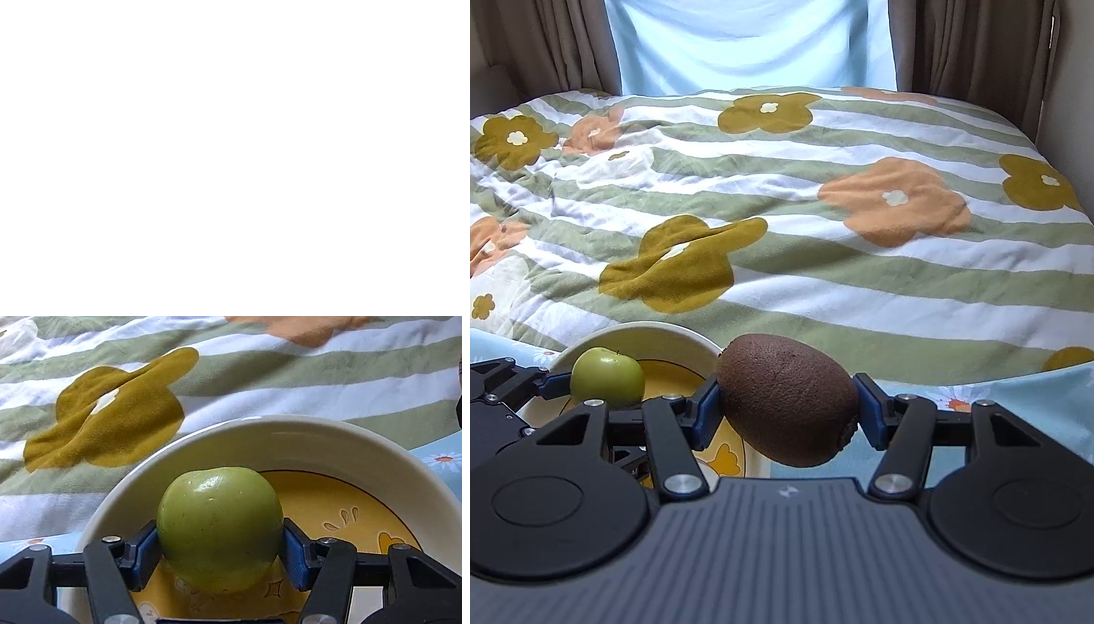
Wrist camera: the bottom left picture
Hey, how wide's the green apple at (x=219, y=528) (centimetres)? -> 5.0 cm
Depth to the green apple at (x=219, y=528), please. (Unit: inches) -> 4.8 in
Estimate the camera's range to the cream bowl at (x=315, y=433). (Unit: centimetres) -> 17.5 cm
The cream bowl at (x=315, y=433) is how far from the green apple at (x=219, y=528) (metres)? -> 0.083 m
